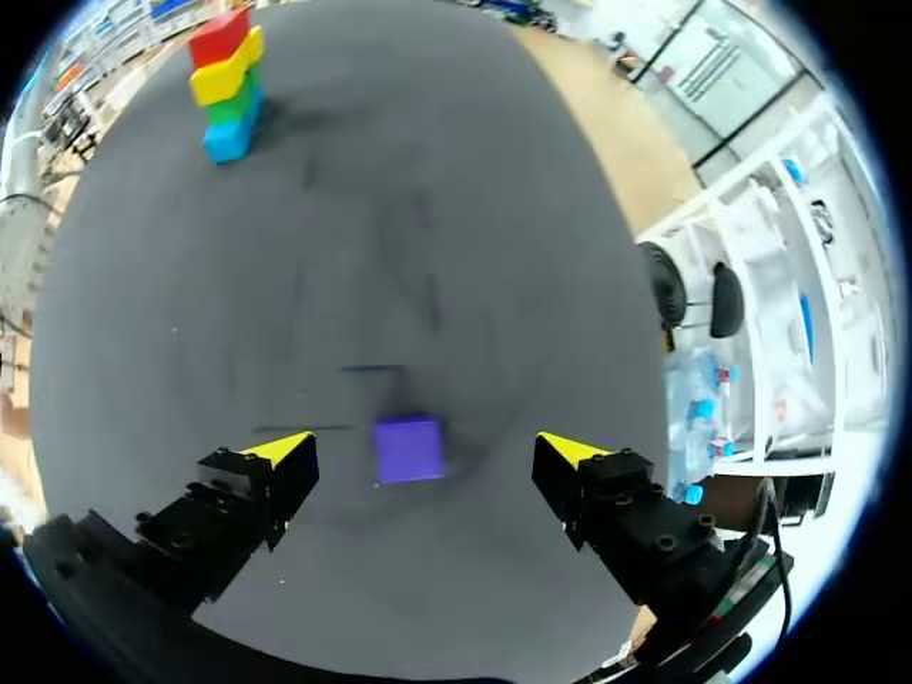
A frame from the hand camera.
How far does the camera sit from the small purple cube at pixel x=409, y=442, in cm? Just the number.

13.6

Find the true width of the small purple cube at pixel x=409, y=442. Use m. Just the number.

0.032

